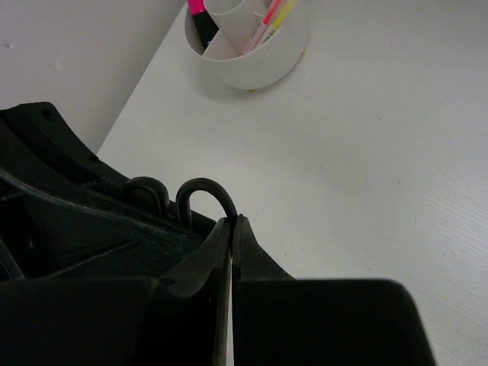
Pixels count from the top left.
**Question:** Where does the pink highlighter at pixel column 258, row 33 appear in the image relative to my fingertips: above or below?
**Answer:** Above.

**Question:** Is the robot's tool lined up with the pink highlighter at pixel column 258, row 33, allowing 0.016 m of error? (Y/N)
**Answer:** N.

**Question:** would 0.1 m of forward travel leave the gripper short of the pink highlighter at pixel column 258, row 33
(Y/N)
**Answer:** Y.

